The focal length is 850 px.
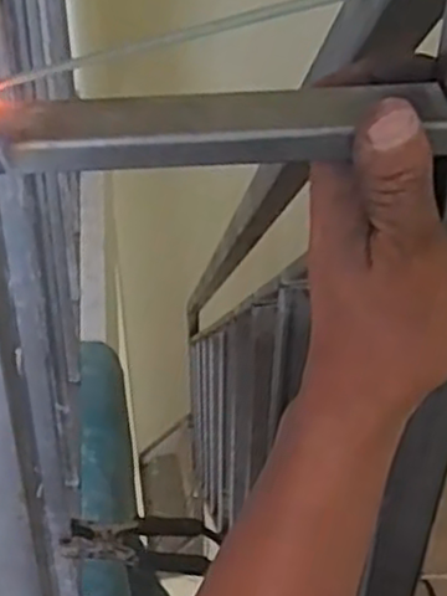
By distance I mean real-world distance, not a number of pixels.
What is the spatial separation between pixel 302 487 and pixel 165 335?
6.819 feet

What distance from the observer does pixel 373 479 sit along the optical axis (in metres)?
0.330

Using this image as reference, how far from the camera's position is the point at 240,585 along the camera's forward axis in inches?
12.58

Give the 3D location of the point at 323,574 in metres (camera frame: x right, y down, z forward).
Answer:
(0.038, 0.106, 0.321)

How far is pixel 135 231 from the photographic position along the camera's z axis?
7.692ft

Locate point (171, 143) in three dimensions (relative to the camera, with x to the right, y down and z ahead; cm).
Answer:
(-1.9, -5.4, 30.8)

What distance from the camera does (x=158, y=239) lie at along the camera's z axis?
2330 mm

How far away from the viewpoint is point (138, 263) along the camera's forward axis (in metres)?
2.375

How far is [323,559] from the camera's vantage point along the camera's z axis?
32.1 cm

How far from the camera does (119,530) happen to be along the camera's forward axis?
771 mm

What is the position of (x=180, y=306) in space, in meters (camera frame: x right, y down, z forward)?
(-0.119, 0.026, 2.317)

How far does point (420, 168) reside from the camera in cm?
30.7

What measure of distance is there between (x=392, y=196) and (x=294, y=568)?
0.140 metres

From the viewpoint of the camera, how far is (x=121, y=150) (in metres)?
0.306

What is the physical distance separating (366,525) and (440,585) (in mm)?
1083
